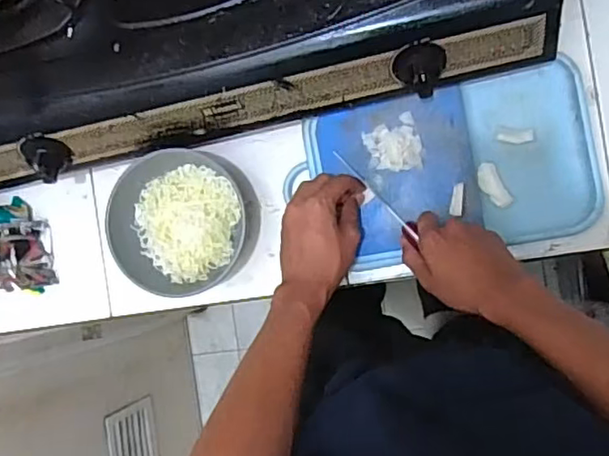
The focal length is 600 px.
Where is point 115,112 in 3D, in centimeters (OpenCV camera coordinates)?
(-19.5, -11.9, 63.3)

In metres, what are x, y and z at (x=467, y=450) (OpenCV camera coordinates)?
(0.102, 0.139, 0.366)

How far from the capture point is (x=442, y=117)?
0.642 m

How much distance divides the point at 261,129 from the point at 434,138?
0.196 metres

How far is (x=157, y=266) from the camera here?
2.295 feet

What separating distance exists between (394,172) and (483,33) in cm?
16.6

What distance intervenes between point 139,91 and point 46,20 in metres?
0.117

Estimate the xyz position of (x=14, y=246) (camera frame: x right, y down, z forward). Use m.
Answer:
(-0.343, 0.022, 0.726)

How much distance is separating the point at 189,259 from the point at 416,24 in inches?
13.74

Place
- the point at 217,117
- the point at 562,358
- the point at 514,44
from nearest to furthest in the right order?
the point at 562,358 < the point at 514,44 < the point at 217,117

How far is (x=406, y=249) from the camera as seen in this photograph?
61.3cm

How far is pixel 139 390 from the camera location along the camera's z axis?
1.256 metres

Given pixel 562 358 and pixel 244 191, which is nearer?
pixel 562 358

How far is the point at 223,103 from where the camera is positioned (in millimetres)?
632

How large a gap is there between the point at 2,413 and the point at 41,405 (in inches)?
3.30

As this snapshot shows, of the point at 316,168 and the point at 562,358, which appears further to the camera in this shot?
the point at 316,168

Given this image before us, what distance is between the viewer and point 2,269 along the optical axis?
72.0cm

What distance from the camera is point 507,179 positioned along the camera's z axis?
0.645m

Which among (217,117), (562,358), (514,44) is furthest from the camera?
(217,117)

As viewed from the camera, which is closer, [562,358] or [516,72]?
[562,358]

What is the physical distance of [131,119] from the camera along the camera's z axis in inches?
25.57

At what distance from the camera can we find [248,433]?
41.6cm

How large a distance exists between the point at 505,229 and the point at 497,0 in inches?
9.20
